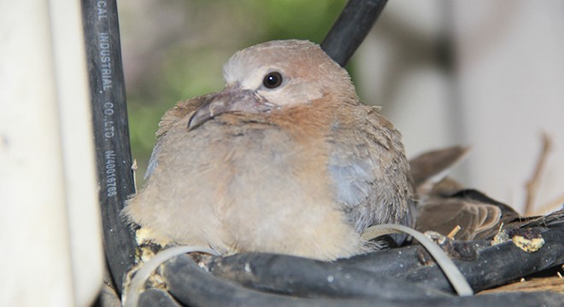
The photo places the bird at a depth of twelve inches.
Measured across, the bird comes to three inches.
